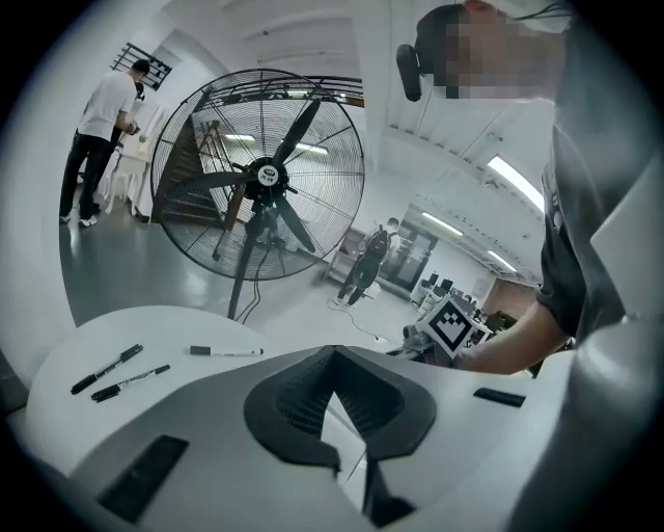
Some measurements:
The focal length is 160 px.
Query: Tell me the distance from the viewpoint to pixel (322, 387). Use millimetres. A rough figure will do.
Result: Pixel (322, 387) sits about 87 mm away.
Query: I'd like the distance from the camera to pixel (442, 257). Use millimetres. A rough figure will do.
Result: Close to 3837 mm.
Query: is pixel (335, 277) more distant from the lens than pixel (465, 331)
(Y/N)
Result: Y
